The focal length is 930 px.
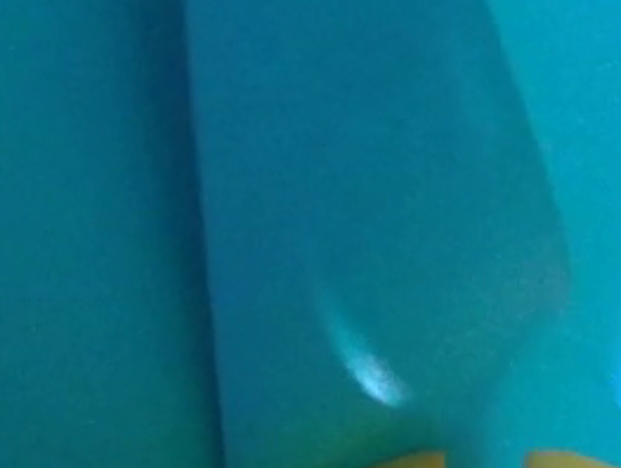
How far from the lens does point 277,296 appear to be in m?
0.07

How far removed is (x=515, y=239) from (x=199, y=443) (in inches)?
1.29

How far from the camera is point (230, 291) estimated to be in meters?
0.07

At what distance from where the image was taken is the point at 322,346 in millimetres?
78

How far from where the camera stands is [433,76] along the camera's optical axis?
73 mm

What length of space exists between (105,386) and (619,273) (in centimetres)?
6.9

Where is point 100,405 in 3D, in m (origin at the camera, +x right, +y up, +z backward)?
(-0.015, -0.012, -0.071)

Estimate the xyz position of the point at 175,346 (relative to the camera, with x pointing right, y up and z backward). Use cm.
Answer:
(-1.0, -0.8, -7.3)

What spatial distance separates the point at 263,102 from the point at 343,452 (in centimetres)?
3.4

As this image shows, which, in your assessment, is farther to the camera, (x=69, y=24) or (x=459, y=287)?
(x=459, y=287)

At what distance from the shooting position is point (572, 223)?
103mm

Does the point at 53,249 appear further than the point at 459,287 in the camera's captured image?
No

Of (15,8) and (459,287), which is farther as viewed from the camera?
(459,287)

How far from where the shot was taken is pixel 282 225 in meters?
0.07

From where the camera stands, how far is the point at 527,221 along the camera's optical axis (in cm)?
8.6

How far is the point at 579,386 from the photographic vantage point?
0.10m

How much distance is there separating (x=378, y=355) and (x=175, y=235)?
0.073 ft

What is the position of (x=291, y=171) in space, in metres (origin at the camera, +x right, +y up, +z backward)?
(-0.001, 0.005, -0.070)

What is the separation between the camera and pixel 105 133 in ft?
0.21
